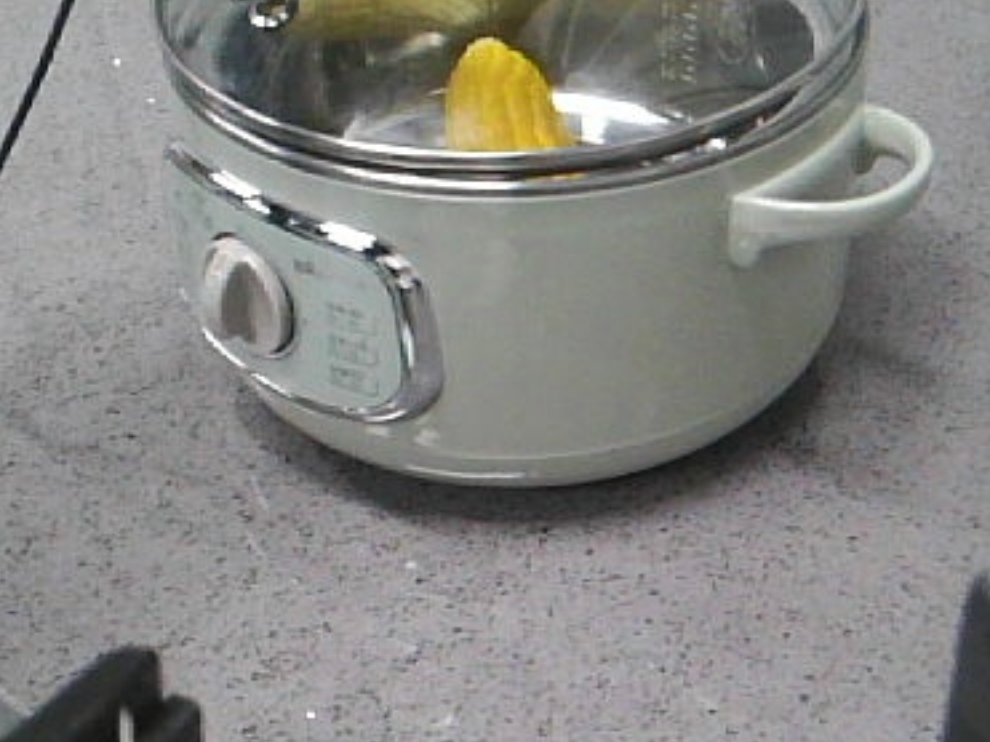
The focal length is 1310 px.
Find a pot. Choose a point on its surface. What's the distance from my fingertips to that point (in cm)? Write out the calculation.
Where the fingertips would meet: at (572, 732), depth ≈ 11.7 cm
Pot: at (575, 310), depth ≈ 38.7 cm
Ahead = object depth - fingertip depth = 38.7 - 11.7 = 27.0 cm
Right of the fingertips ≈ 0.8 cm
Down from the fingertips ≈ -5.0 cm
Distance = √(ahead² + right² + down²) = √(27.0² + 0.8² + (-5.0)²) = 27.5 cm
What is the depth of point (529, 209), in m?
0.37
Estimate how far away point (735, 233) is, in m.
0.39
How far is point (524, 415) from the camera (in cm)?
41.1
